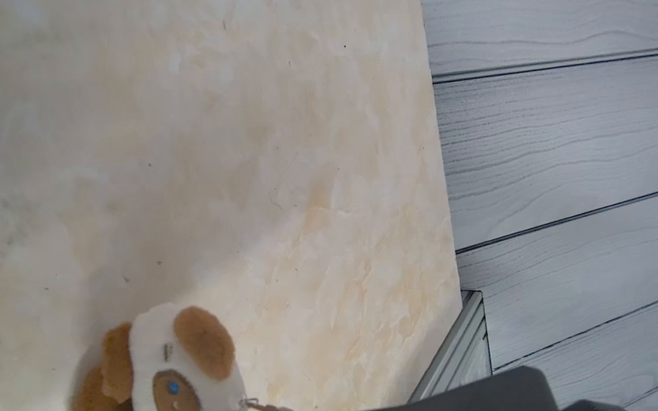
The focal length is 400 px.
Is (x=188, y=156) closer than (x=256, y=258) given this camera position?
Yes

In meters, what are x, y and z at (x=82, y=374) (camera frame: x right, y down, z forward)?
(-0.122, 0.078, 0.173)

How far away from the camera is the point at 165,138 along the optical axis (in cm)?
22.3

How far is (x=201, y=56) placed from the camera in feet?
0.813

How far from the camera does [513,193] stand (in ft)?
1.758

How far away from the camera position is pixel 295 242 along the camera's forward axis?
0.306 meters

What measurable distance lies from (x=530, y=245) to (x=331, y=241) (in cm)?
34.2

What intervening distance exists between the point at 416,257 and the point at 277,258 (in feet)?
0.748

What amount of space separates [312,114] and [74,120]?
0.601ft

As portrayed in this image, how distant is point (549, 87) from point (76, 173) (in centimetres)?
47.1

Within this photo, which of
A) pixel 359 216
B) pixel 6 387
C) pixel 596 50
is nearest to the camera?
pixel 6 387

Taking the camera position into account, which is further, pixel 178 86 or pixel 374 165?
pixel 374 165

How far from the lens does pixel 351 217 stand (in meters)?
0.365

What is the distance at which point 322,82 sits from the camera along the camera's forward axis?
0.341 m

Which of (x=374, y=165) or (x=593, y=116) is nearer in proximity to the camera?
(x=374, y=165)

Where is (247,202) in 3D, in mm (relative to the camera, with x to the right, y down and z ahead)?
(-57, -1, 270)

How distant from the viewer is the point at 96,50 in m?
0.197

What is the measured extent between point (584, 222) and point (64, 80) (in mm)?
574

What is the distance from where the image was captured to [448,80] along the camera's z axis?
0.509 meters

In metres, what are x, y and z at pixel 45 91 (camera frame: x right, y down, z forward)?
(-0.132, -0.050, 0.176)

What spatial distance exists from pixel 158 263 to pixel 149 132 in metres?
0.068

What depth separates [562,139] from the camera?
1.657 ft

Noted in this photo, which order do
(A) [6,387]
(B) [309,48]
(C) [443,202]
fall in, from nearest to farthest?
(A) [6,387] < (B) [309,48] < (C) [443,202]
